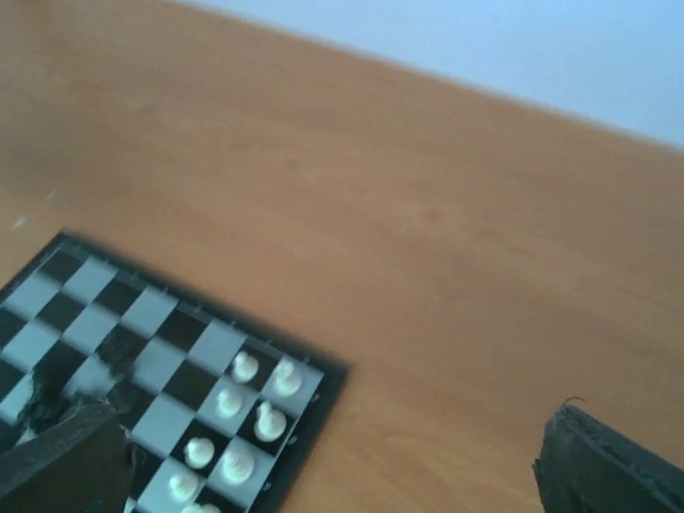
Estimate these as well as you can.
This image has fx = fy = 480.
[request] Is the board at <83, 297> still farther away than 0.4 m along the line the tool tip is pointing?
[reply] no
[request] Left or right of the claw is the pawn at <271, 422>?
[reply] For the pawn at <271, 422>, it's left.
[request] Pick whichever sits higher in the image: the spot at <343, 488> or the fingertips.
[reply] The fingertips are higher in the image.
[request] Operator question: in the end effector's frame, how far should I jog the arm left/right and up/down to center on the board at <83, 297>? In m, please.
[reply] It's 0.201 m left and 0.121 m down in the gripper's frame.
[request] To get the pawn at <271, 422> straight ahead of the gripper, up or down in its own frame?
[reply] For pointing at the pawn at <271, 422>, the required vertical shift in the gripper frame is down.
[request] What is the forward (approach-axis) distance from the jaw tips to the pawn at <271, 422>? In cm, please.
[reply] About 16.8 cm, forward only.
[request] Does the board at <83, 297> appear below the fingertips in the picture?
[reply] No.
